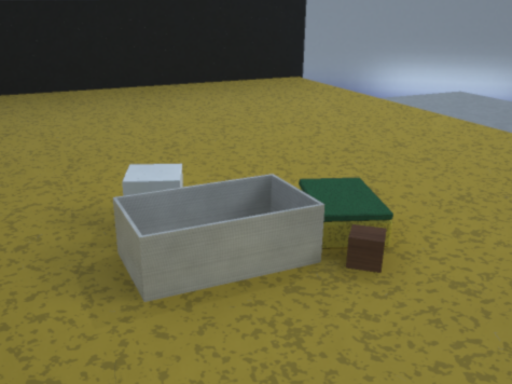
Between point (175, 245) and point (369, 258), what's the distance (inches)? 5.4 in
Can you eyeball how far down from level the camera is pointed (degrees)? 20 deg
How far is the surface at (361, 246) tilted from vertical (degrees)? 0 deg
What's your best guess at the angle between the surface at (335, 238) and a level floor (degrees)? 90 deg
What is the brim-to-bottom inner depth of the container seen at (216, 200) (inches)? 1.7 in
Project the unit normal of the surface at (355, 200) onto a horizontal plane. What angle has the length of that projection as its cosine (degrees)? 90 deg
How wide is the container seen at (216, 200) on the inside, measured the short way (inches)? 2.8 in
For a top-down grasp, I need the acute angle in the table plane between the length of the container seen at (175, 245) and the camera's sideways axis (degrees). 27 deg
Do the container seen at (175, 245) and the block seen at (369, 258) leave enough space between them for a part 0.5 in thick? yes
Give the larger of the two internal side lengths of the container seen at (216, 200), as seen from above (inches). 5.1 in
